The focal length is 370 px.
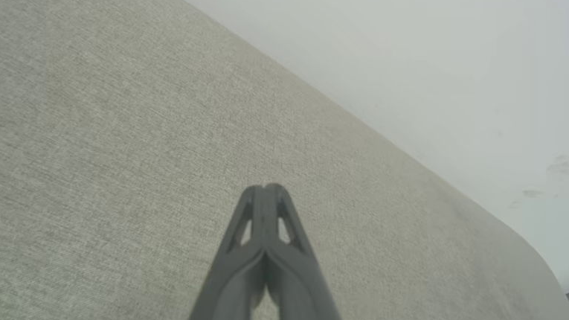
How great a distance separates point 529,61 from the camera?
0.616 m

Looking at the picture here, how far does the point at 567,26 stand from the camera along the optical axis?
1.888 feet

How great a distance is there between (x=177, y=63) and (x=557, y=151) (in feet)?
2.572

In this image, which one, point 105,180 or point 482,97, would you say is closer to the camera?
point 105,180

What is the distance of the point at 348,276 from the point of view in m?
0.269

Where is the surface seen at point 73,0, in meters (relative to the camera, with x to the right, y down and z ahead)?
(-0.163, -0.123, 0.278)

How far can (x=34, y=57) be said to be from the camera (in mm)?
220

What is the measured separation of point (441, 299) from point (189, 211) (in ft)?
0.800

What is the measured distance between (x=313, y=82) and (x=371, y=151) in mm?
260

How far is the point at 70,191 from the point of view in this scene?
18.4cm

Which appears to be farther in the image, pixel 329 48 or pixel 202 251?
pixel 329 48

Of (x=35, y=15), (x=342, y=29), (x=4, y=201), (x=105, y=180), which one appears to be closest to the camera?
(x=4, y=201)

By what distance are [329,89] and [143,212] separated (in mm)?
507

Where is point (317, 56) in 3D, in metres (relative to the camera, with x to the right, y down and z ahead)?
(0.056, -0.174, 0.620)

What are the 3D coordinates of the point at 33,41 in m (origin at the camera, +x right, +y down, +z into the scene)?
(-0.160, -0.076, 0.228)

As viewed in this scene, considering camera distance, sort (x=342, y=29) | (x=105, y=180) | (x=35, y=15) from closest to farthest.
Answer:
(x=105, y=180), (x=35, y=15), (x=342, y=29)

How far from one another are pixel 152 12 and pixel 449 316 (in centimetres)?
38.7

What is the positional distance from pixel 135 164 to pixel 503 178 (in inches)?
31.90

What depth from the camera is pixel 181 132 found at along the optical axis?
25.6 centimetres

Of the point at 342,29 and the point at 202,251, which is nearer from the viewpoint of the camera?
the point at 202,251

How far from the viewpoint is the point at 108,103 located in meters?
0.233

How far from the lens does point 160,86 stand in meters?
0.273

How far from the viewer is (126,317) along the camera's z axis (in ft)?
0.549
